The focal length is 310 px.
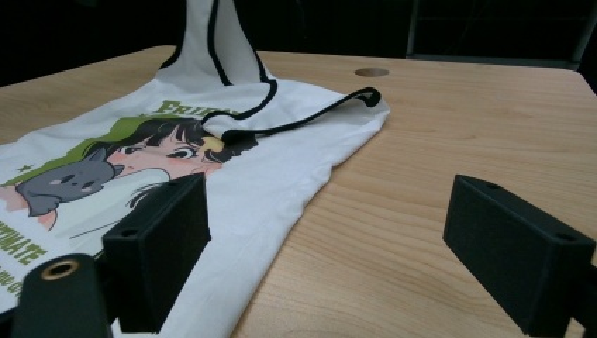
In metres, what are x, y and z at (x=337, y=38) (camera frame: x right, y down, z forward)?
(0.245, -0.813, 1.909)

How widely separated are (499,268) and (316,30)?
185.6cm

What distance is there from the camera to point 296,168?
0.23 m

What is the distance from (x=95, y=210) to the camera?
21.0cm

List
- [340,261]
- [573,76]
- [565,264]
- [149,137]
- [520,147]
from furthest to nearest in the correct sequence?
[573,76]
[149,137]
[520,147]
[340,261]
[565,264]

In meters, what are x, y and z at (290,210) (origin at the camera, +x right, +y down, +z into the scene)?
(-0.005, 0.026, 0.193)

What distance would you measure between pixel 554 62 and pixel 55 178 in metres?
1.97

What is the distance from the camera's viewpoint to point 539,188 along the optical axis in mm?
201

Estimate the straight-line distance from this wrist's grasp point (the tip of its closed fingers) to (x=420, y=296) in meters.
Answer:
0.08

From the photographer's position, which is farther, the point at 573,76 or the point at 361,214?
the point at 573,76

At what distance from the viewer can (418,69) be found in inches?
17.35

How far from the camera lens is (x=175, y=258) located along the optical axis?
76mm

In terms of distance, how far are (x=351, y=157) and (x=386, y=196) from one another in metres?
0.06

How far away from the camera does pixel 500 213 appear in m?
0.08

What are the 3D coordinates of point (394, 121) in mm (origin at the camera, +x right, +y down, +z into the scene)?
(95, -46, 300)

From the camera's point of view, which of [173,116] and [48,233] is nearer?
[48,233]

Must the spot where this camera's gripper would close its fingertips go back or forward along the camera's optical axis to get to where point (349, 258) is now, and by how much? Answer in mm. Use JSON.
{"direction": "forward", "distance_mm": 51}

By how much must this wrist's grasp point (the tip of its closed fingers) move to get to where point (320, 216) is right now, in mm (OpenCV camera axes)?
(5, 23, 80)

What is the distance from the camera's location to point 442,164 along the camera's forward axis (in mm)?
233

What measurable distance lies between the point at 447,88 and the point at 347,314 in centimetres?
32.7

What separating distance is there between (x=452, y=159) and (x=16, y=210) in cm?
32.4

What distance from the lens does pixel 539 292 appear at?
0.218 ft

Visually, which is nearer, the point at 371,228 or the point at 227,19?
the point at 371,228

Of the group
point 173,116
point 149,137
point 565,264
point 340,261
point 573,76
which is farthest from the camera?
point 573,76

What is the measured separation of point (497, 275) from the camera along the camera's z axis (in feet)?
0.26

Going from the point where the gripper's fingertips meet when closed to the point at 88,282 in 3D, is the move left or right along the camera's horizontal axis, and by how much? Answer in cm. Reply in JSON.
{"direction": "left", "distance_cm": 4.6}

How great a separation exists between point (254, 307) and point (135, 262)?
0.09 metres
